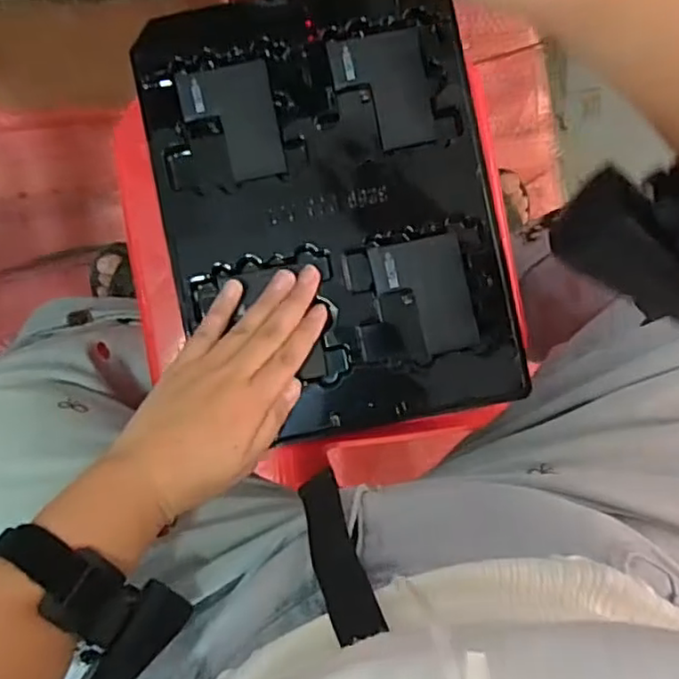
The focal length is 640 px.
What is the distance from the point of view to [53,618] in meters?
0.307

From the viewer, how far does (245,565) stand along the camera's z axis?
15.20 inches

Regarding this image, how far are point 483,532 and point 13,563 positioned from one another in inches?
9.48

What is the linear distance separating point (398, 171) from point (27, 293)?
2.569ft

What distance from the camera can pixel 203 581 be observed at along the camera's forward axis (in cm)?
38.2

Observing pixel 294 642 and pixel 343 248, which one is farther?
pixel 343 248

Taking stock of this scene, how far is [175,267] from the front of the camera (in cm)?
42.8

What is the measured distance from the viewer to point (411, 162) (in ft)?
1.392

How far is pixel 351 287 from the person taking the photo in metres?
0.423

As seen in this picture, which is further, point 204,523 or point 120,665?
point 204,523

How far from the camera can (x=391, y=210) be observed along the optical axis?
0.420m

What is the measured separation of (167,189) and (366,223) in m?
0.135

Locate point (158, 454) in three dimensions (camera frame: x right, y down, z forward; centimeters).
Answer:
(-10.3, 6.6, 36.5)

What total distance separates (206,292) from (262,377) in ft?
0.257

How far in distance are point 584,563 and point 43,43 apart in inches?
35.05

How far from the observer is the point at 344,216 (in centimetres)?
42.0

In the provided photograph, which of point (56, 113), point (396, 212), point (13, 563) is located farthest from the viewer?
point (56, 113)

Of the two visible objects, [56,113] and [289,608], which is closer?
[289,608]

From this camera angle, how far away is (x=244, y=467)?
38.2 centimetres

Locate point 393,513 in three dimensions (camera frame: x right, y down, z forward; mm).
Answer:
(31, 99, 364)

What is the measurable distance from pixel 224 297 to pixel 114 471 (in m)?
0.125

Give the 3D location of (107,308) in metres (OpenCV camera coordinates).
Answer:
(-0.239, -0.032, 0.655)

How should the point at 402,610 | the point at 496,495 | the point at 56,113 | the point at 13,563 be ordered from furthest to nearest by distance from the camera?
the point at 56,113 → the point at 496,495 → the point at 13,563 → the point at 402,610
